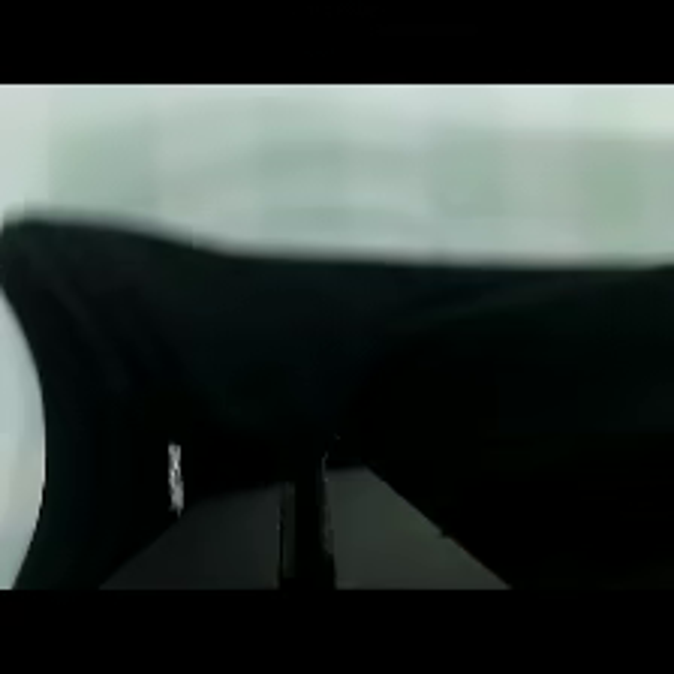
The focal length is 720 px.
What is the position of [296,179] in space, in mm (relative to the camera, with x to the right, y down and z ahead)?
(-8, -72, 307)

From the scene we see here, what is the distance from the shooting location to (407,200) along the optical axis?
1.065 ft

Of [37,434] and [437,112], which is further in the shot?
[437,112]

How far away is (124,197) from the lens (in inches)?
11.05

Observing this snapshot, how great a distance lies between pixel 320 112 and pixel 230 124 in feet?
0.135

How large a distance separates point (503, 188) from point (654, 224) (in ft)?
0.301

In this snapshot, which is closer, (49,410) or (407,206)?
(49,410)

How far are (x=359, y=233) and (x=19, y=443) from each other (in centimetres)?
16.2

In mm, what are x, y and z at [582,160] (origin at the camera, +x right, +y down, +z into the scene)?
(133, -94, 360)

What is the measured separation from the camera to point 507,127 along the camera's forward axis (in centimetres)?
34.3

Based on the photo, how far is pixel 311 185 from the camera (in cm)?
30.9

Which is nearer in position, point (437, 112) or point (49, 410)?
point (49, 410)

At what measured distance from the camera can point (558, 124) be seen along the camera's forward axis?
351mm

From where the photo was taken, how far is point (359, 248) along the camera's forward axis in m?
0.315

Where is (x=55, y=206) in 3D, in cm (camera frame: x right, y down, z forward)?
(-9.7, -5.4, 27.2)

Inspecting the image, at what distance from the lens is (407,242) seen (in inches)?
12.73

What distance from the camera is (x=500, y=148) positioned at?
34.4cm

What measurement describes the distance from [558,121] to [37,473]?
0.284 metres

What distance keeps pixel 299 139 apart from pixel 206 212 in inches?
2.09

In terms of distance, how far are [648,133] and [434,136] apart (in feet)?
0.403

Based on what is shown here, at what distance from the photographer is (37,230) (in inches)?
10.63
